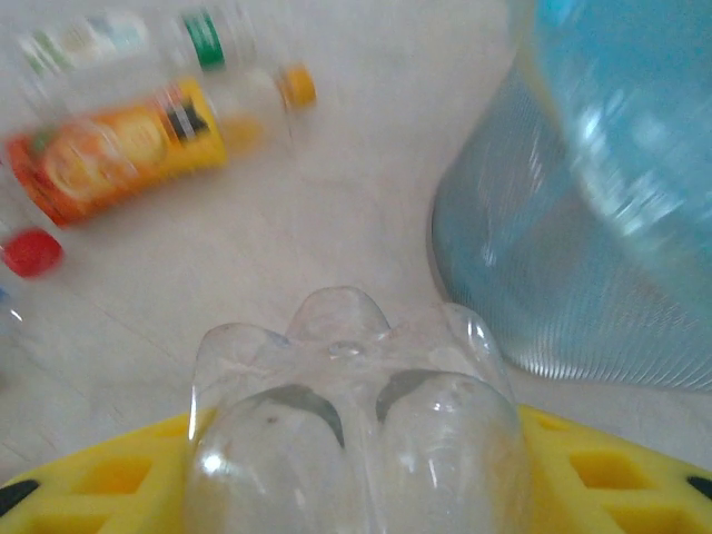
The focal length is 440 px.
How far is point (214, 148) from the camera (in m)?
0.30
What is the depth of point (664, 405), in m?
0.34
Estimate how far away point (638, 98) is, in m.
0.10
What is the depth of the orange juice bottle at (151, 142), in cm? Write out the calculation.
True span: about 20.0 cm
Opposite edges: (23, 187), (313, 86)
Span in pixels = sqrt((313 - 23)^2 + (187 - 86)^2) = 307 px
Distance from the camera = focal length * true span / span in pixels = 440 * 20.0 / 307 = 28.7 cm
